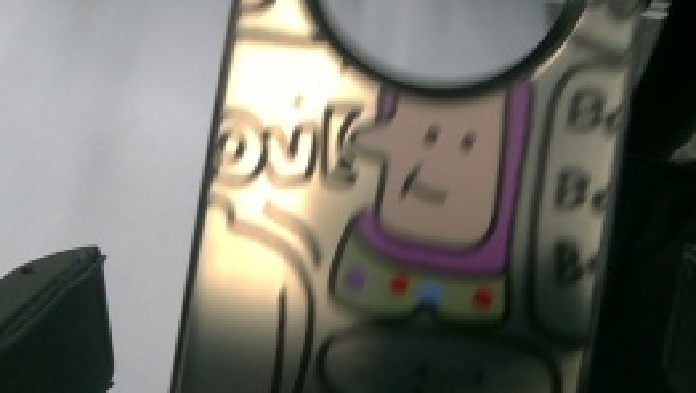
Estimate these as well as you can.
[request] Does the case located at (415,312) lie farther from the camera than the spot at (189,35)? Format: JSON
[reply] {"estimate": false}
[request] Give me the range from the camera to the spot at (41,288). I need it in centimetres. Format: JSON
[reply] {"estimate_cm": 7.4}
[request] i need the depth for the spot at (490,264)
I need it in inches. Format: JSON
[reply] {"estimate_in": 4.4}
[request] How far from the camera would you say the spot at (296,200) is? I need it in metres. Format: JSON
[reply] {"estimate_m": 0.112}
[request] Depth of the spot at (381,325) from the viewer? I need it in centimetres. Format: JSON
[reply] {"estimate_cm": 11.2}
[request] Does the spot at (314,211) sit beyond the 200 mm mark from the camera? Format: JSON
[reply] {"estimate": false}
